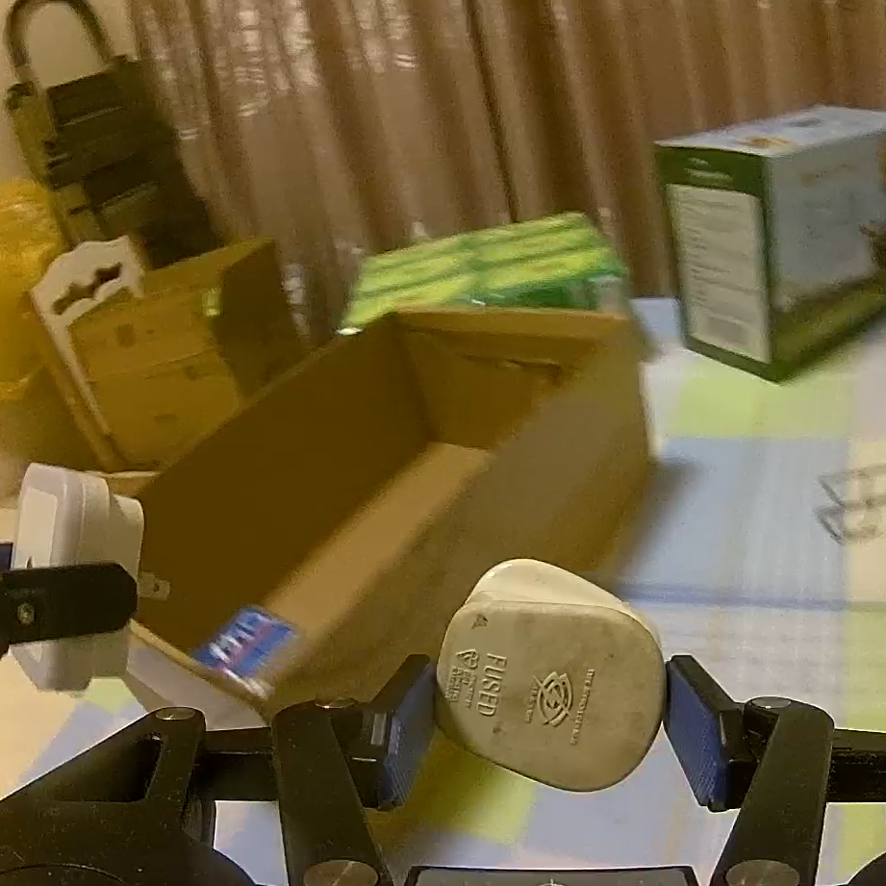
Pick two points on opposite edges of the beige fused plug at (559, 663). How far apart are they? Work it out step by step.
Real span ~ 4.0 cm
Endpoints: (512, 769), (594, 585)
Apparent span = sqrt((594 - 512)**2 + (769 - 585)**2) = 201 px
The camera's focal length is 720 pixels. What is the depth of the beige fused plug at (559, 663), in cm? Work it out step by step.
Distance = focal length * real span / apparent span = 720 * 4.0 / 201 = 14.3 cm
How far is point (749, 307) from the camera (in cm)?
58.3
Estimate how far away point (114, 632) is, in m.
0.17
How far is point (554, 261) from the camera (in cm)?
66.5
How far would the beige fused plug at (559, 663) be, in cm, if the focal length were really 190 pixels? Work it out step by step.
Distance = focal length * real span / apparent span = 190 * 4.0 / 201 = 3.8 cm
